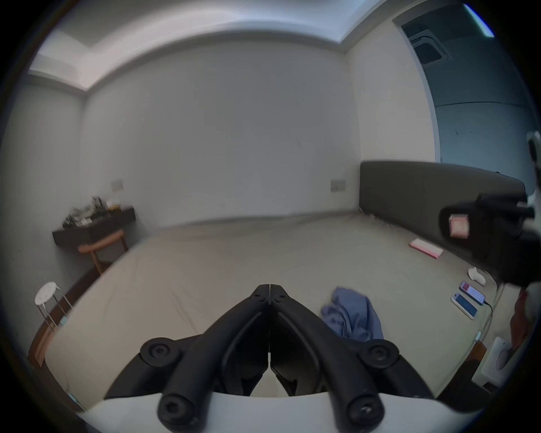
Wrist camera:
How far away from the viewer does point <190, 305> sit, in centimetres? Maybe 45 cm.
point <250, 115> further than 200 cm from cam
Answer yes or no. No
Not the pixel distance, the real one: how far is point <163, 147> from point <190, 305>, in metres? Estimated: 1.31 m.
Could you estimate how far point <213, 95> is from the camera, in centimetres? Roughly 106 cm from the viewpoint.
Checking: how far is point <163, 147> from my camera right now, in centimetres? Around 111 cm.
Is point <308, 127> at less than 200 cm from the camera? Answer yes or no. Yes
